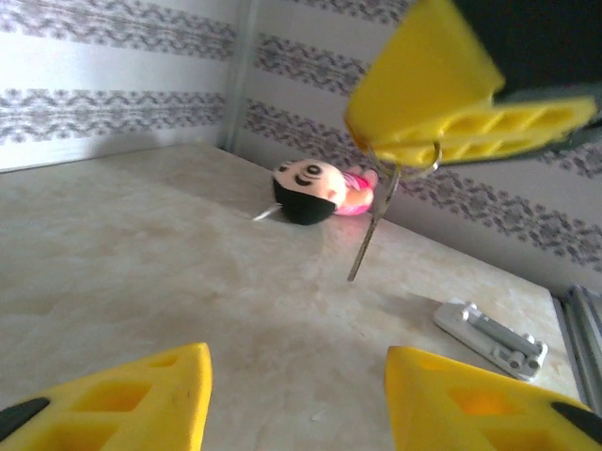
How far do you reckon the point at (128, 155) is from the point at (428, 363) (mm)? Tell me briefly.
Answer:
It comes to 651 millimeters.
Please tell me the depth of the point at (428, 363) as seen from the camera. Measure in mm. Tell me briefly.
Answer:
77 millimeters from the camera.
Measure how much further back the point at (51, 67) is relative to the point at (437, 54). Measure in mm. Tell me briefly.
Answer:
392 millimeters farther.
